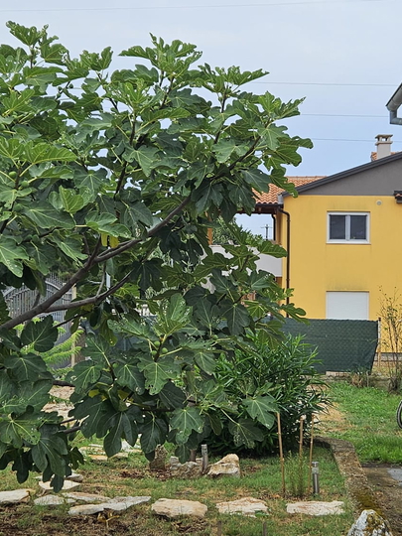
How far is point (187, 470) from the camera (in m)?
7.688
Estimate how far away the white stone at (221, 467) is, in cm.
779.7
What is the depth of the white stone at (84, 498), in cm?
640.2
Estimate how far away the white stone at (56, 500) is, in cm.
628.9
